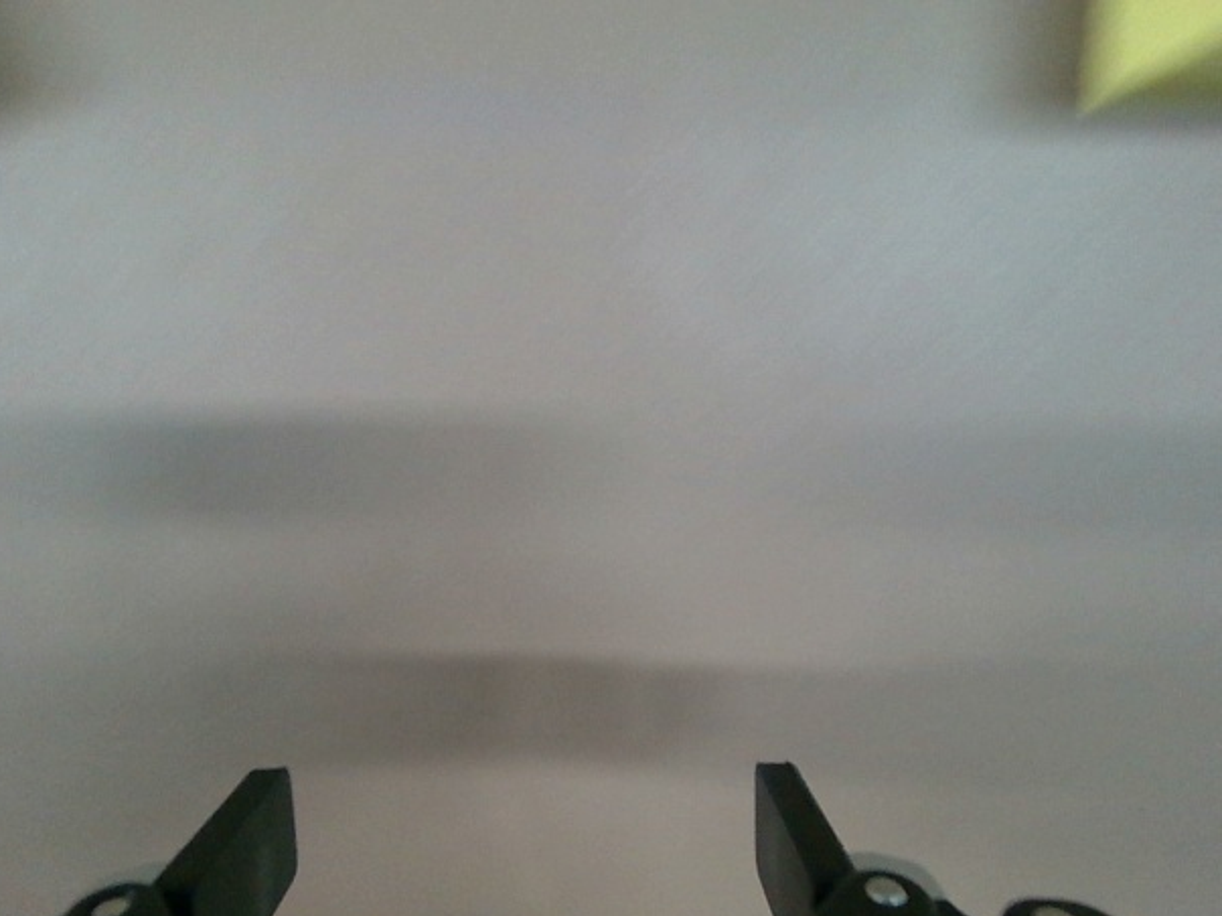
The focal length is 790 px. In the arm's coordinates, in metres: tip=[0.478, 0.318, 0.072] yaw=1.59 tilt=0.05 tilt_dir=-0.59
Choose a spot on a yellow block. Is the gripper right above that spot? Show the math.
Yellow block: at (1152, 49)
Where the gripper would land: (547, 649)
Error right in the image ~ 0.151 m
Error up in the image ~ 0.160 m
Image right, in the arm's axes = (cos(yaw), sin(yaw)) = (cos(1.59), sin(1.59)) = (-0.019, 1.000)
Image up, in the arm's axes = (-sin(yaw), cos(yaw)) = (-1.000, -0.019)
Move = error right * image right + error up * image up = 0.151 * (-0.019, 1.000) + 0.160 * (-1.000, -0.019) = (-0.163, 0.148) m
Goal = tip + move = (0.478, 0.318) + (-0.163, 0.148) = (0.315, 0.466) m
Length of the move = sqrt((-0.163)**2 + 0.148**2) = 0.220 m
Lined up (within 0.02 m)? 0.220 >= 0.02, so no
